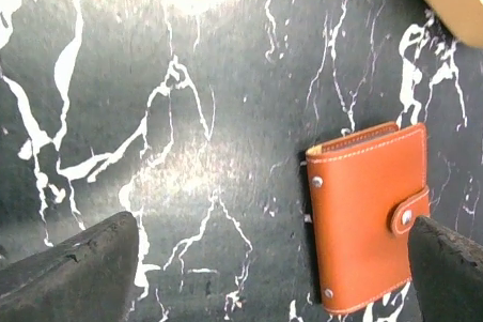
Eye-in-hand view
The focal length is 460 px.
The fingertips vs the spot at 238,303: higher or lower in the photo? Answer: higher
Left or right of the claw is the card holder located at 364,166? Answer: right
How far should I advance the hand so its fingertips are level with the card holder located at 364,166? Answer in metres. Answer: 0.084
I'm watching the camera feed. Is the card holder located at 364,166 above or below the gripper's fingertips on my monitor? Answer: above
